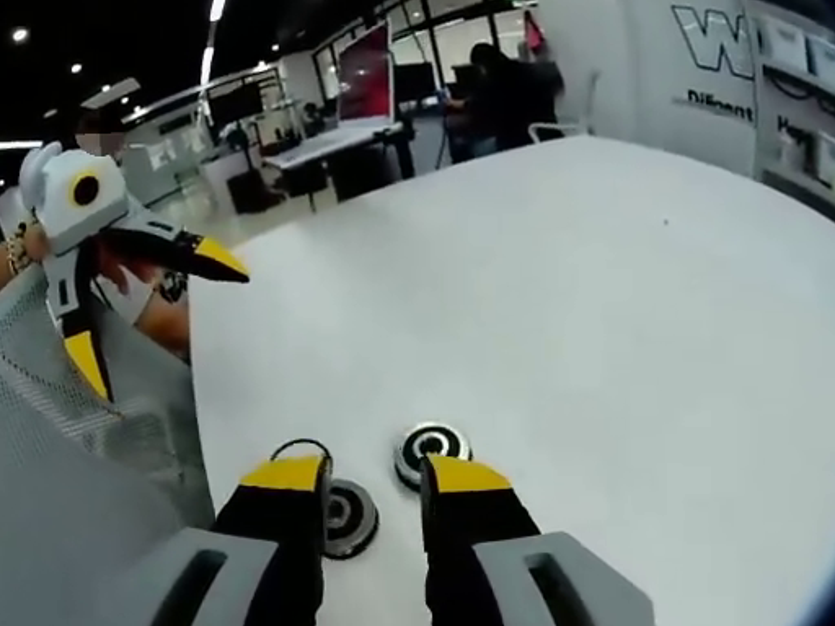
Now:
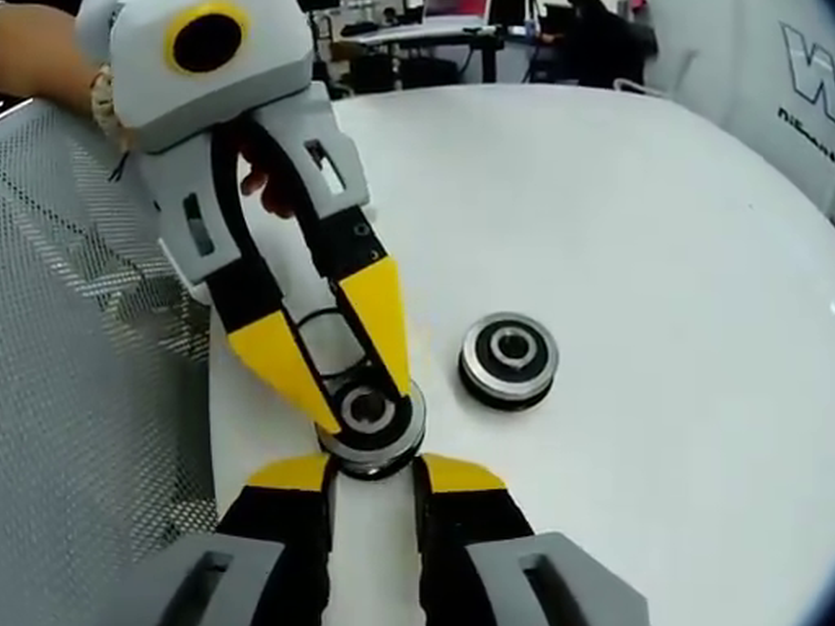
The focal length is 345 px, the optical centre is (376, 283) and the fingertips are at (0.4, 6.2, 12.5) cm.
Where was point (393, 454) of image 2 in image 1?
[353, 542]
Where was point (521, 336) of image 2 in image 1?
[436, 438]
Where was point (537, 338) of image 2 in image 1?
[449, 436]
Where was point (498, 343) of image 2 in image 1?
[418, 446]
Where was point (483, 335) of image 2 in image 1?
[408, 441]
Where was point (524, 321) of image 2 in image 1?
[439, 425]
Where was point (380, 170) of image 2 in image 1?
[314, 297]
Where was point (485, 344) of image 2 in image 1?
[409, 449]
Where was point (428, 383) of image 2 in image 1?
[373, 486]
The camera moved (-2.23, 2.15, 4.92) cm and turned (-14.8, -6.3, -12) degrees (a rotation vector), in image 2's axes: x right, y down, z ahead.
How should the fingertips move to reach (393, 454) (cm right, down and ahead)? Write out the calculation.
In image 1: (353, 542)
Lens distortion: too large to triangulate
Depth ≈ 10.9 cm
Right of the camera ≈ 0.6 cm
Down from the camera ≈ 5.9 cm
From the fingertips = (right, down, depth) - fingertips = (0.6, 5.9, 10.9) - (0.4, 6.2, 12.5) = (0.2, -0.3, -1.6) cm
Between the fingers? yes
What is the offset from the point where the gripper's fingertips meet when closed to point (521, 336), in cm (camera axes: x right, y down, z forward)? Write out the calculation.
In image 1: (436, 438)
Lens distortion: too large to triangulate
Depth ≈ 13.4 cm
Right of the camera ≈ 6.0 cm
Down from the camera ≈ 2.2 cm
From the fingertips = (right, down, depth) - fingertips = (6.0, 2.2, 13.4) - (0.4, 6.2, 12.5) = (5.6, -4.0, 0.9) cm
Between the fingers? no
